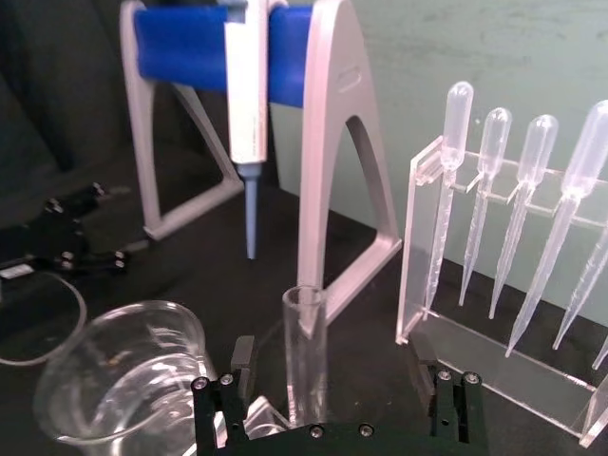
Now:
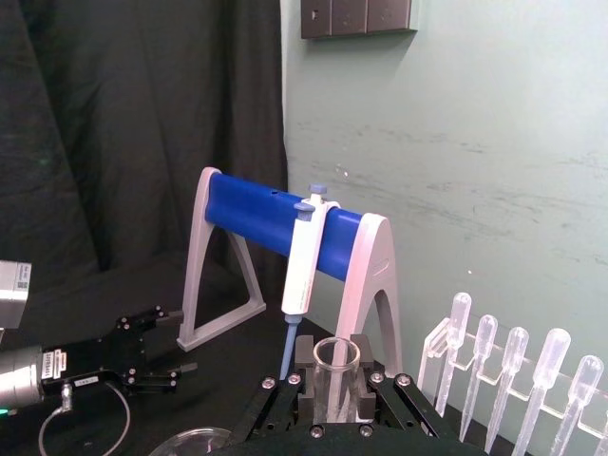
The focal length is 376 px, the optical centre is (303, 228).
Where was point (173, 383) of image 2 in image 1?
[120, 264]
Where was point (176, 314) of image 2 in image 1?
[117, 191]
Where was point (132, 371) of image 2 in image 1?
[67, 255]
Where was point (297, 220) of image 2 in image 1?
[227, 25]
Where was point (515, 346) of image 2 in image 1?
[536, 147]
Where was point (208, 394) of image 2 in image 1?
[180, 278]
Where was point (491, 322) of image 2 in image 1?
[502, 117]
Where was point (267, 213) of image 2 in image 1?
[202, 42]
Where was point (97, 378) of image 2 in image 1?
[29, 267]
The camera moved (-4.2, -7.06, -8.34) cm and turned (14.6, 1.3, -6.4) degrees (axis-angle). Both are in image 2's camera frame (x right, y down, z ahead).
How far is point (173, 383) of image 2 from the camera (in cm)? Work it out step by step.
In image 1: (120, 264)
Lens distortion: small
Without the rotation = (120, 264) rotated by (-14.6, -1.3, 6.4) degrees = (91, 343)
Disparity in x = 91 − 173 = -82 px
Pixels from centre = 91 − 303 = -212 px
Depth = (focal length × move right − pixels from centre × move ahead) ÷ disparity = (376 × (-4.2) − (-212) × (-8.34)) ÷ (-82) = (-1579.2 − 1768.08) ÷ (-82) = -3347.28 ÷ (-82) = 40.8 cm
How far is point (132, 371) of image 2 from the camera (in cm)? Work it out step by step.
In image 1: (67, 255)
Lens distortion: small
Without the rotation = (67, 255) rotated by (-14.6, -1.3, 6.4) degrees = (37, 327)
Disparity in x = 37 − 132 = -95 px
Pixels from centre = 37 − 303 = -266 px
Depth = (focal length × move right − pixels from centre × move ahead) ÷ disparity = (376 × (-4.2) − (-266) × (-8.34)) ÷ (-95) = (-1579.2 − 2218.44) ÷ (-95) = -3797.64 ÷ (-95) = 40.0 cm
